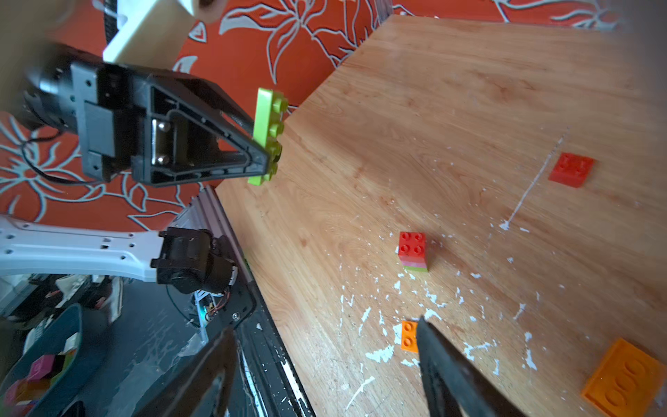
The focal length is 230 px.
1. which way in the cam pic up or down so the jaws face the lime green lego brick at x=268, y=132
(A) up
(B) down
A
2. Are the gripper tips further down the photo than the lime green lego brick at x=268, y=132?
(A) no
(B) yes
B
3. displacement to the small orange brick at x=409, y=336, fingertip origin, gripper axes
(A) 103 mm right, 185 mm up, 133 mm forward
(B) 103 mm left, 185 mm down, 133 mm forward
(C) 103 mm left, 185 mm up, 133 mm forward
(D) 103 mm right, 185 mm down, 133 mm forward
D
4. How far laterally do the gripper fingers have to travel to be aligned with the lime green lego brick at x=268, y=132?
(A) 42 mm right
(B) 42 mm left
B
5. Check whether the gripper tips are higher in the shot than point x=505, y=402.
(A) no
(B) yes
B
